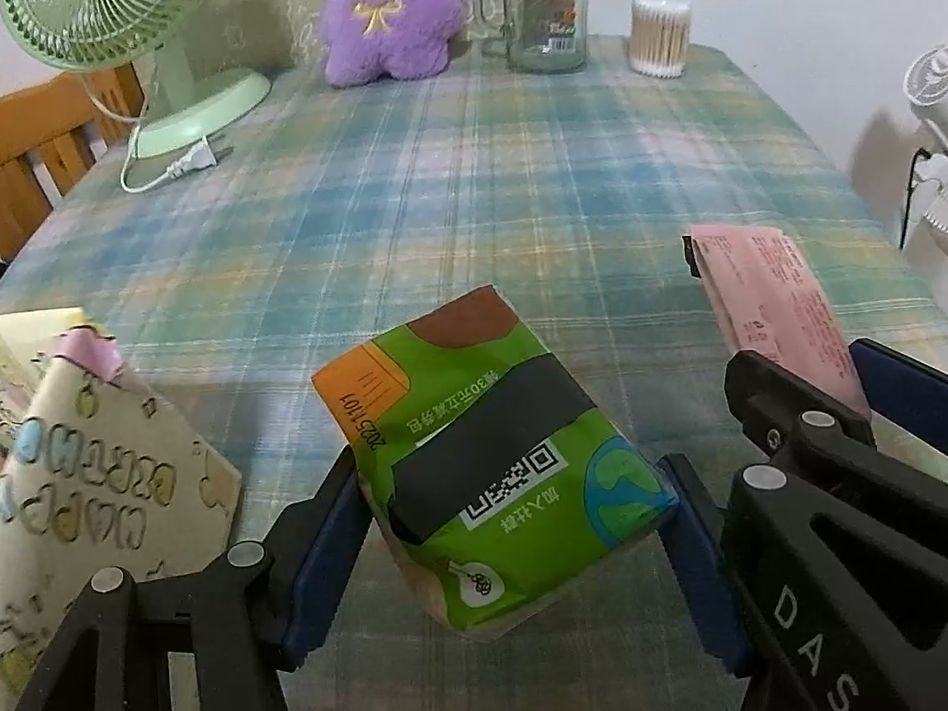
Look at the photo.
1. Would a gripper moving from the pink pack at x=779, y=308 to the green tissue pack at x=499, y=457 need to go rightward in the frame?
no
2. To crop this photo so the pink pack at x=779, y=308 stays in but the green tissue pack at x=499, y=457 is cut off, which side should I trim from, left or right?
left
